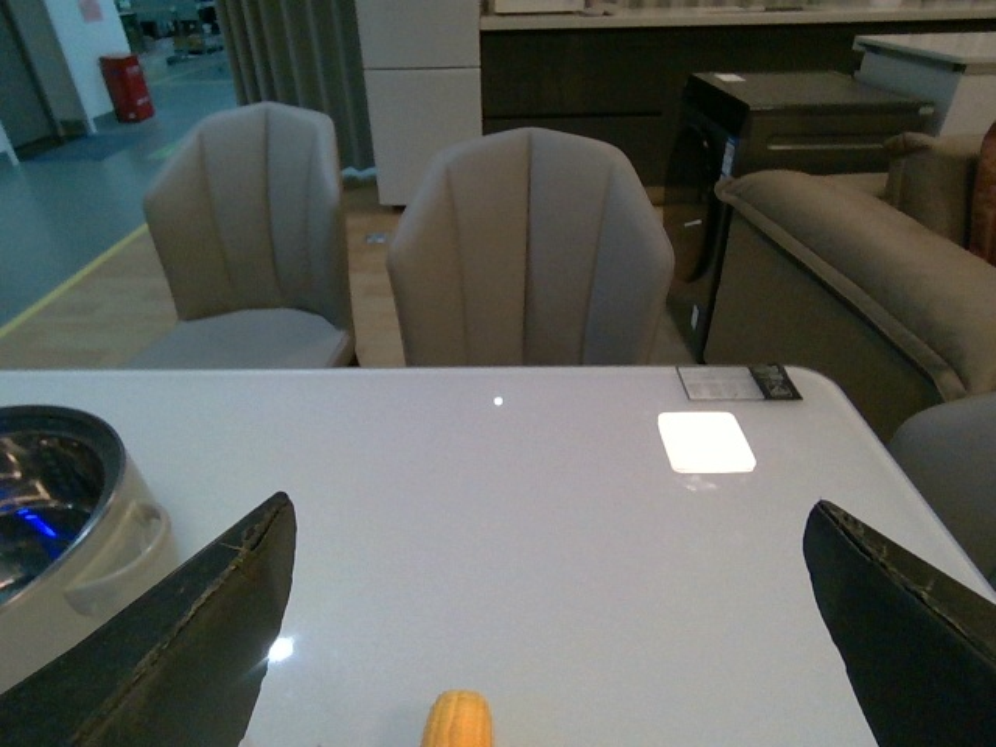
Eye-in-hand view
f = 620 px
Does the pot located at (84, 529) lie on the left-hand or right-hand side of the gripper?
left
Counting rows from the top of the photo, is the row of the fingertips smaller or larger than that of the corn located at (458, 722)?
smaller
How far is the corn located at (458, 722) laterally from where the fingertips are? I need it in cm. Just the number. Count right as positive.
-3.2
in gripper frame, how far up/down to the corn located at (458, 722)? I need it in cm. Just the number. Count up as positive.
-28.4
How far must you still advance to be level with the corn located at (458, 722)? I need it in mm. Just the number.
136
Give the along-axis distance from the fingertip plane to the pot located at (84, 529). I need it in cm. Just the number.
20.3
